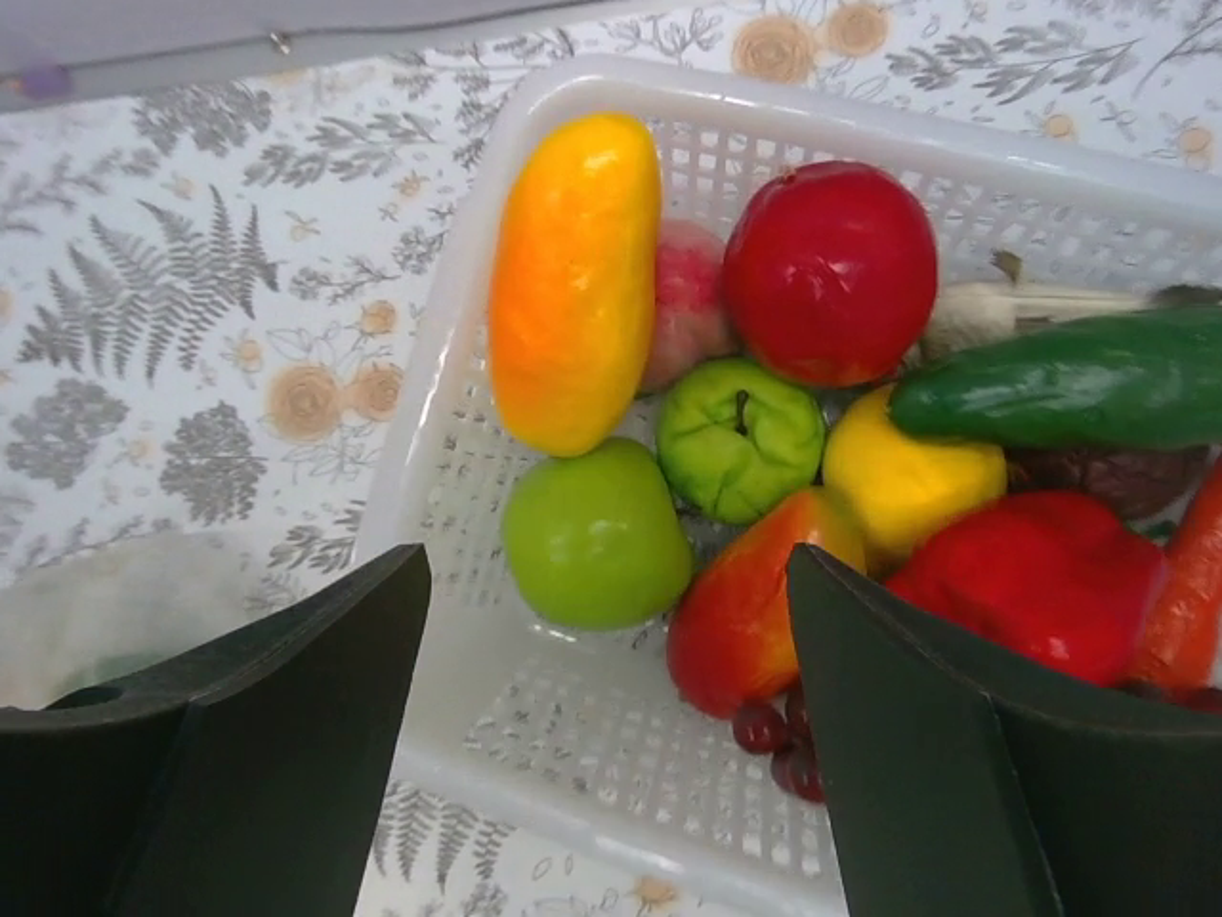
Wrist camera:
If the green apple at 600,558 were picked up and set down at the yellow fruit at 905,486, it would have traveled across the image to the right.
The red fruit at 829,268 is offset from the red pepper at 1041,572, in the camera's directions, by 6.1cm to the left, 9.5cm up and 1.3cm forward.
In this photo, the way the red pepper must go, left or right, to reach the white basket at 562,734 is left.
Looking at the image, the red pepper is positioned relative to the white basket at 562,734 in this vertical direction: up.
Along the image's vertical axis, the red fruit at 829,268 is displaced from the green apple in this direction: up.
